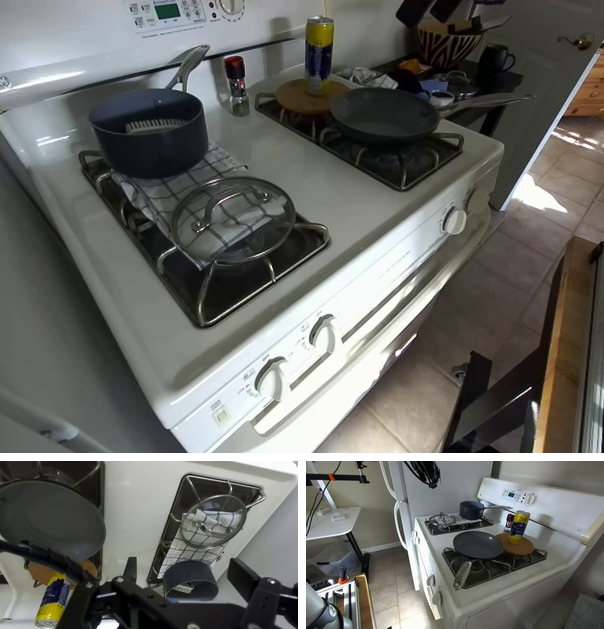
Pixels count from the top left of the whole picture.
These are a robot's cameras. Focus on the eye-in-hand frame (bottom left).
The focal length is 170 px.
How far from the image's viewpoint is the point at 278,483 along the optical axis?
1.370 ft

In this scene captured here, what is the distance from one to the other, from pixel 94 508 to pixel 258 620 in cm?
30.3

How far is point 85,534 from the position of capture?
1.328 feet

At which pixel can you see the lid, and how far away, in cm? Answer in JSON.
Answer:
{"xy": [212, 523], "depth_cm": 42.4}

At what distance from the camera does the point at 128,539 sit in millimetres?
496

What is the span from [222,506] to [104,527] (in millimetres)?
278

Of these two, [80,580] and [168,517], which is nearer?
[80,580]

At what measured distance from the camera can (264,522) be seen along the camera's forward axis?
498 millimetres

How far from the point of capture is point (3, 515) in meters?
0.33

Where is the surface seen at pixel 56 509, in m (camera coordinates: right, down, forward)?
(-0.194, -0.075, 0.352)

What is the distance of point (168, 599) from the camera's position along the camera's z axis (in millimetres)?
590

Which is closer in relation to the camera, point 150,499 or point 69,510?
point 69,510

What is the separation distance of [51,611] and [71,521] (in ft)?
0.69

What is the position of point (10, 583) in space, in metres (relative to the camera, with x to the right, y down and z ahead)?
(-0.457, 0.123, 0.561)

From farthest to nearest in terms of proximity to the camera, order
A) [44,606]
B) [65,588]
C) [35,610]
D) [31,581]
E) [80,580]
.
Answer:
1. [35,610]
2. [31,581]
3. [65,588]
4. [44,606]
5. [80,580]

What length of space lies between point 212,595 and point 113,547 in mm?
358

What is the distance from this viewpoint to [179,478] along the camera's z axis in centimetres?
38.4

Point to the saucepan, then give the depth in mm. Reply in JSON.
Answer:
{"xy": [188, 572], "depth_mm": 507}

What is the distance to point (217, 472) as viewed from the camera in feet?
1.26
